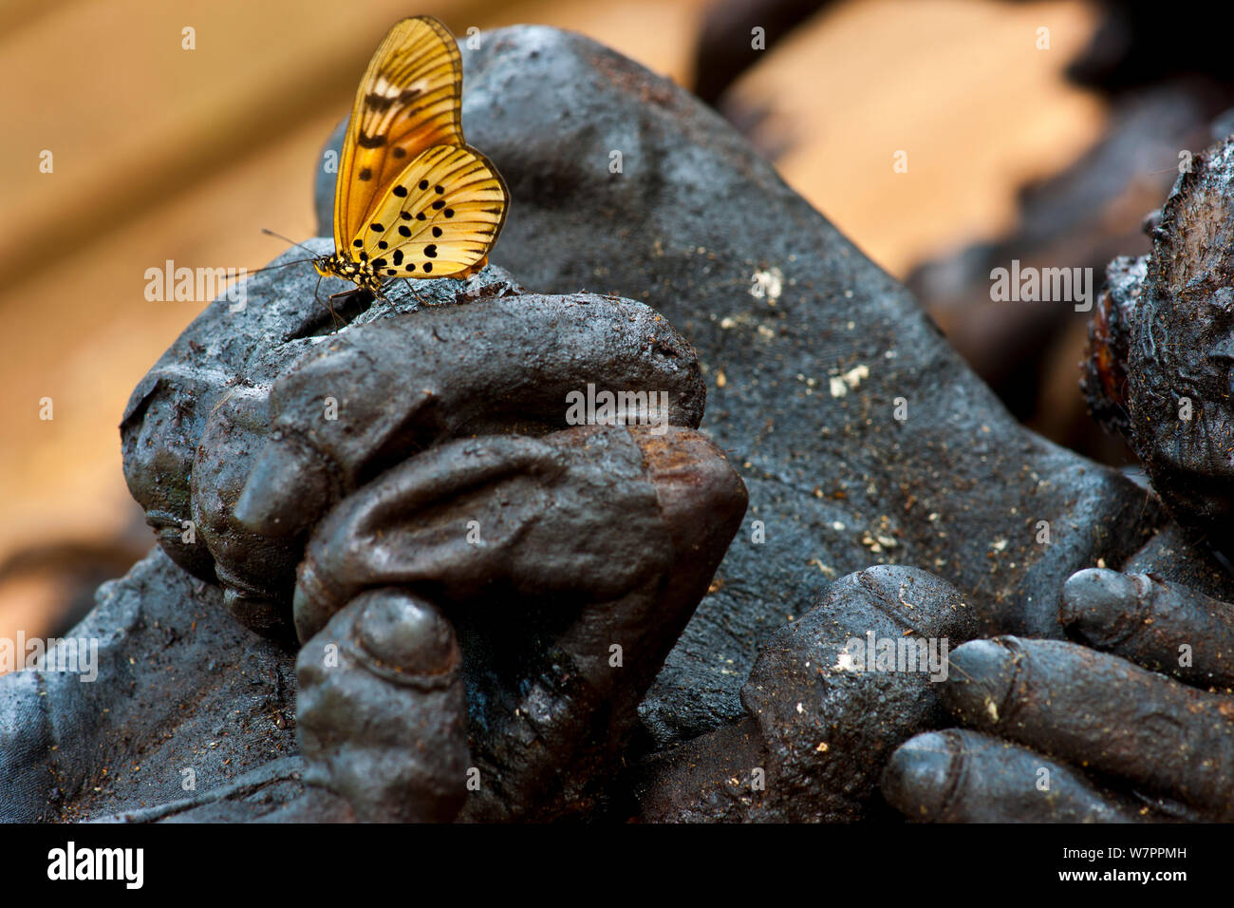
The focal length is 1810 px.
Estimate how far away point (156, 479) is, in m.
0.224
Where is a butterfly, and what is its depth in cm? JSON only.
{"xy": [411, 169], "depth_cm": 20.8}
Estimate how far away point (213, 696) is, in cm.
23.8
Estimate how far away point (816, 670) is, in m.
0.207
